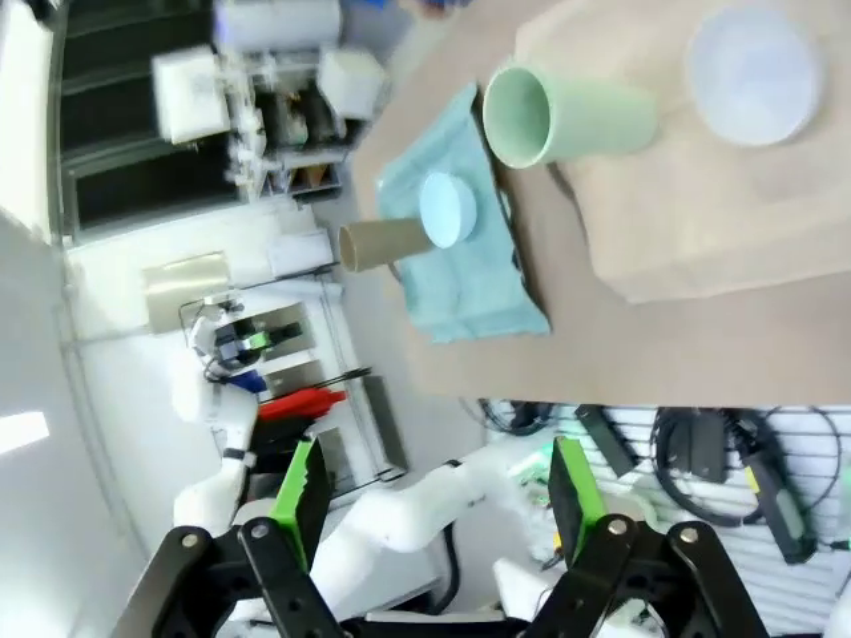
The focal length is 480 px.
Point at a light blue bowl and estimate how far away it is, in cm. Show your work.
Pixel: (447, 200)
Edges: (448, 173), (448, 247)
Span in the image = 247 - 173 = 74 px
Physical span ~ 11.2 cm
Distance from the camera = focal length * physical span / span in the image = 480 * 11.2 / 74 = 72.6 cm
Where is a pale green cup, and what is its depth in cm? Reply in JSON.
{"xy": [618, 122], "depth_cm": 37.3}
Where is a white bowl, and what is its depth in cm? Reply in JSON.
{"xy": [754, 73], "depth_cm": 29.7}
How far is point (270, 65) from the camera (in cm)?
289.6
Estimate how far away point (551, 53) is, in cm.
47.3
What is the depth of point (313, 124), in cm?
289.2
